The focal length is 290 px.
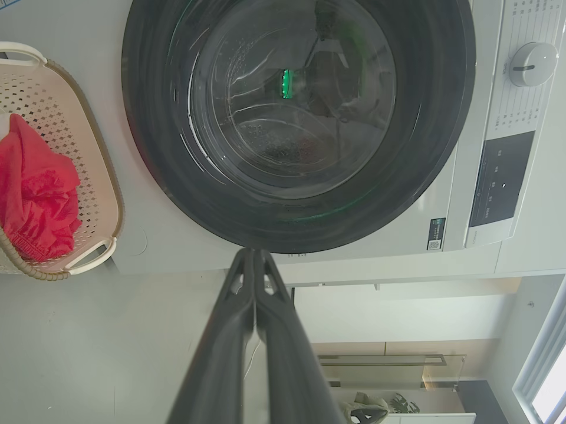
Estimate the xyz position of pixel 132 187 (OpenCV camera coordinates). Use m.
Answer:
(-0.259, -0.042, 0.467)

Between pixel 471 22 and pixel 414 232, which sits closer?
pixel 471 22

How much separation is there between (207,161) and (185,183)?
47 millimetres

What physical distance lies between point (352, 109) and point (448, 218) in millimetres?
225

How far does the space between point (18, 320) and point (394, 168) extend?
588 mm

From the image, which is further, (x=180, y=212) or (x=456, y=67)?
(x=180, y=212)

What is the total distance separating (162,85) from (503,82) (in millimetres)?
425

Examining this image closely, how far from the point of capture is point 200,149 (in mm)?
398

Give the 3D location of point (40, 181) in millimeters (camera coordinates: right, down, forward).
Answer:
(-318, -40, 337)

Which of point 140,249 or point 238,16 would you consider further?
point 140,249

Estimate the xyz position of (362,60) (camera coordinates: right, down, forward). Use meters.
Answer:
(0.104, -0.198, 0.380)

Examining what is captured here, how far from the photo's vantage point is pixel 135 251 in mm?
535

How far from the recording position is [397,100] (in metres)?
0.391

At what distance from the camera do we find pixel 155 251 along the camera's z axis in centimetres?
53.3

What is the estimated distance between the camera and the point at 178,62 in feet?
1.134

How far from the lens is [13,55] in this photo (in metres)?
0.327

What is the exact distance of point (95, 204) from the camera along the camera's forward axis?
1.359 ft

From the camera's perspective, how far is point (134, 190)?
47.0cm

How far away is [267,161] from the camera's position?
17.63 inches

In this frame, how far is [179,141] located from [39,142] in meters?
0.196

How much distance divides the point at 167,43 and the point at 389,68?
28.1 cm
